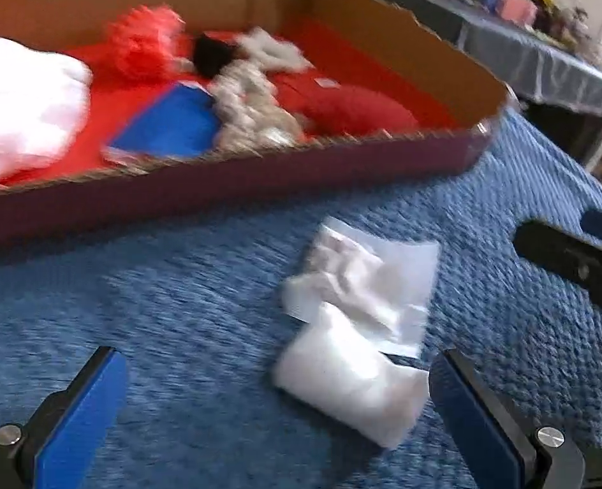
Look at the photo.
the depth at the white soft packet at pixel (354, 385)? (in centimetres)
11.6 cm
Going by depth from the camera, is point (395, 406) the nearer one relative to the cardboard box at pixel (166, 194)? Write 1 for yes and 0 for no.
1
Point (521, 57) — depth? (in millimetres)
882 mm
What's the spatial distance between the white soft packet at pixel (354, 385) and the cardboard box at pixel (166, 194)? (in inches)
4.0 in
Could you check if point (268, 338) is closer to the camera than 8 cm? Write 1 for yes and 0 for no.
0
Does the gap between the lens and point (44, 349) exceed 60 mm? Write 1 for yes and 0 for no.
1
